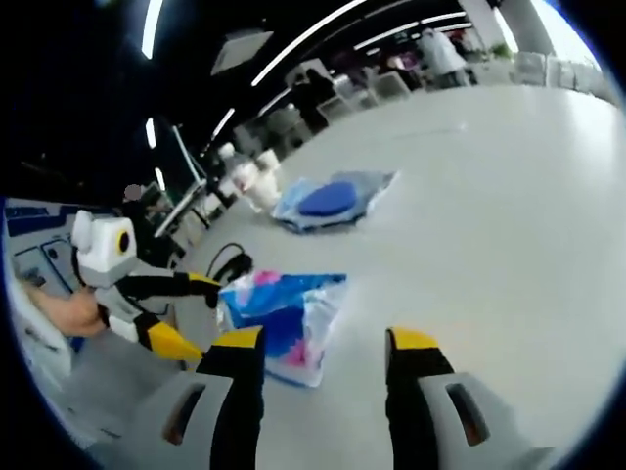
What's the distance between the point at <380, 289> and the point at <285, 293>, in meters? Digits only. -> 0.10
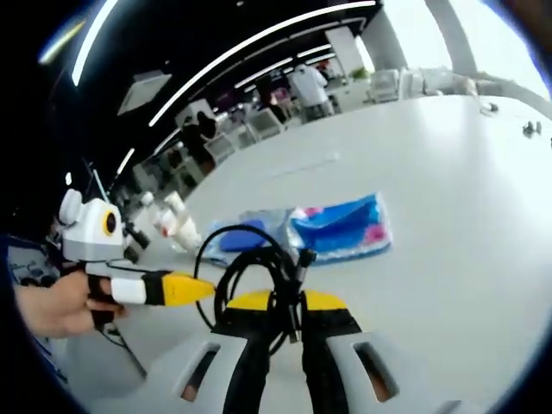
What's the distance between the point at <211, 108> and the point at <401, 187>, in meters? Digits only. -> 4.69
